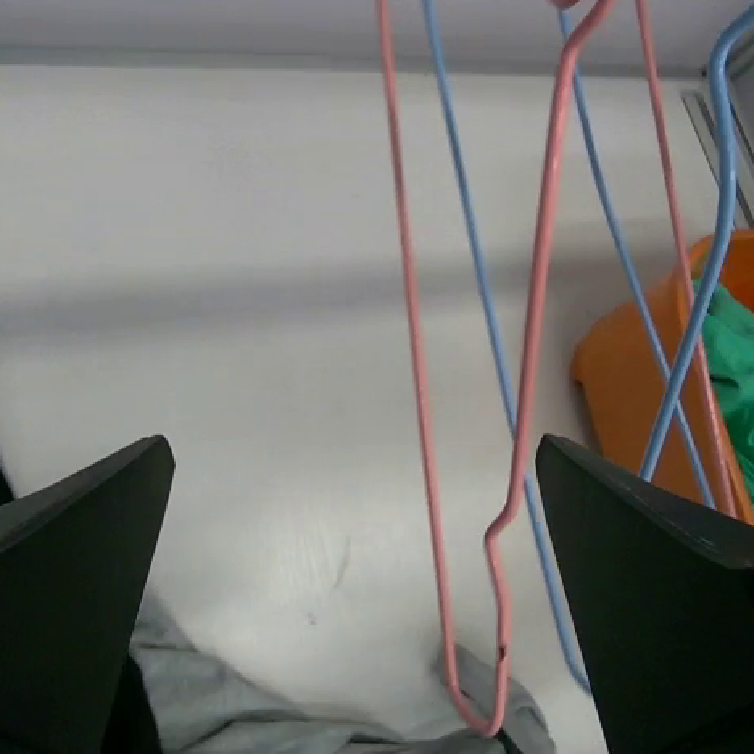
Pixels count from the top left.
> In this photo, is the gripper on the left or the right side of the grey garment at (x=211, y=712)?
right
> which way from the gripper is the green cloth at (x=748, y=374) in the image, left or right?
right
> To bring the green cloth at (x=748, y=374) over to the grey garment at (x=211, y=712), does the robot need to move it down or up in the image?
down
